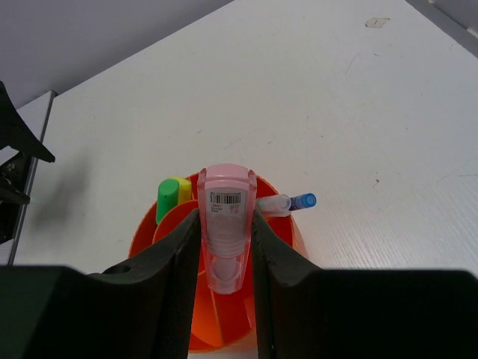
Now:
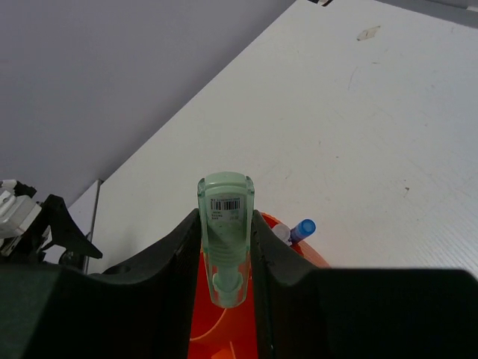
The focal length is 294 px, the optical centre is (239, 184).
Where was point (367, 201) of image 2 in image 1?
[341, 183]
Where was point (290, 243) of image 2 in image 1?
moved
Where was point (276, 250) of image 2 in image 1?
on the gripper
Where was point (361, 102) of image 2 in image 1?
[355, 89]
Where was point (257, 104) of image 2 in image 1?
[251, 59]
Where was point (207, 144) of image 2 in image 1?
[189, 86]
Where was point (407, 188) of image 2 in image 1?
[377, 180]
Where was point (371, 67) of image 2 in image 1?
[372, 58]
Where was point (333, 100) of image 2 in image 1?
[329, 79]
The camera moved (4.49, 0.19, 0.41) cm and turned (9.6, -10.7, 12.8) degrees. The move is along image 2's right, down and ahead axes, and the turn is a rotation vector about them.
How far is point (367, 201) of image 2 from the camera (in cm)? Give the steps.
Match in image 1: (341, 183)
Lens distortion: small
With the camera's turn undone = (341, 183) rotated by (-9.6, 10.7, -12.8) degrees = (411, 203)
Parallax in x = 411 - 367 = 44 px
Pixels from centre = 411 - 239 = 172 px
Depth = (focal length × move right - pixels from centre × move ahead) / parallax = (294 × 4.49 - 172 × 0.41) / 44 = (1320.06 - 70.52) / 44 = 1249.54 / 44 = 28.4 cm
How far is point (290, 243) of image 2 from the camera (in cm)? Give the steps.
Match in image 1: it moved, so can't triangulate
Depth by eye ≈ 18.2 cm
